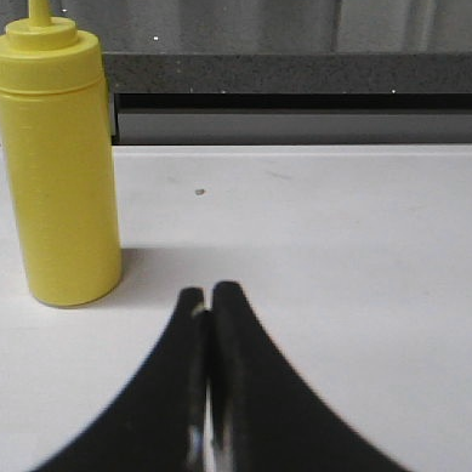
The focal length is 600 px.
depth of the bottle located at (47, 80): 309 millimetres
L/R of the bottle located at (47, 80) w.r.t. gripper: Left
vertical fingertip jog to the bottle located at (47, 80) in wrist frame: 4 millimetres up
